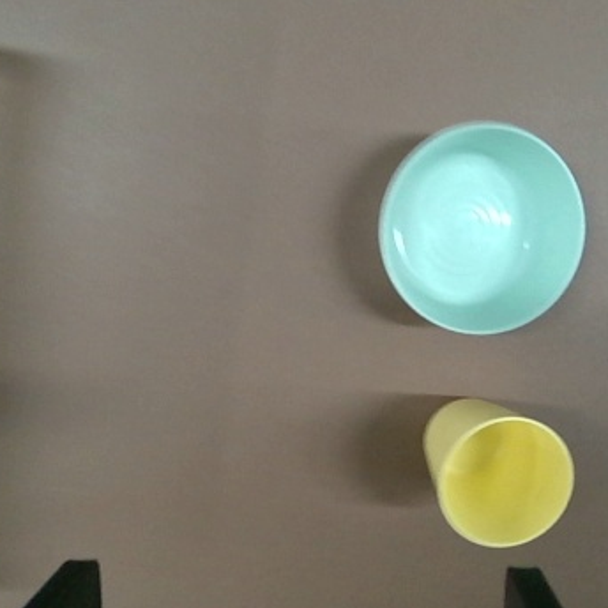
Pushing the mint green bowl located at x=479, y=212 leftward: does that bring it nearer the image centre? Format: JSON
=> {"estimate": "yes"}
If the mint green bowl located at x=479, y=212 were slid straight up to the top edge of the photo, would it still be in the right half? Format: JSON
=> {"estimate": "yes"}
